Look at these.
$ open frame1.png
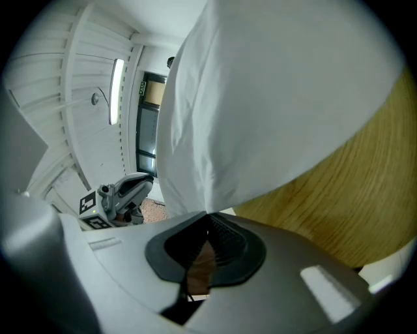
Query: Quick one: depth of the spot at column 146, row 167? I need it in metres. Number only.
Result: 3.56
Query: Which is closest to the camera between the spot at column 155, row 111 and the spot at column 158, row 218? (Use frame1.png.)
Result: spot at column 155, row 111
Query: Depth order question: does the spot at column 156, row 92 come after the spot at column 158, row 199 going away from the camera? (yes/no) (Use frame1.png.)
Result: no
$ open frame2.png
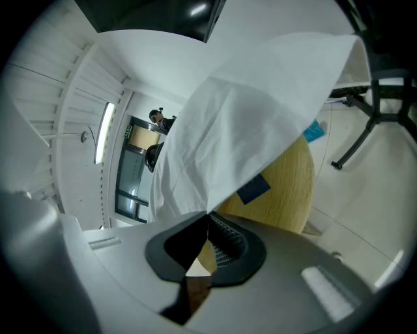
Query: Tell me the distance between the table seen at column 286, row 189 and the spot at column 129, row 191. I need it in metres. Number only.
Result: 3.99
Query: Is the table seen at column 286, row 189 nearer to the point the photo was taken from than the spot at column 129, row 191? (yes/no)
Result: yes
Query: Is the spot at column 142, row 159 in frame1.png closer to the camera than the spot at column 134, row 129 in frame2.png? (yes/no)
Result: no
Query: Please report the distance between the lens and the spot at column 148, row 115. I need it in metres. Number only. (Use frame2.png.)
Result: 2.13
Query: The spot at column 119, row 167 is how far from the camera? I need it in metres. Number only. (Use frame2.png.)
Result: 2.51
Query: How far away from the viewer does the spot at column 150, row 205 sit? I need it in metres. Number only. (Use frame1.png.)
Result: 3.88
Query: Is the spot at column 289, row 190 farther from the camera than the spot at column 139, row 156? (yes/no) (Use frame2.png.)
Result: no
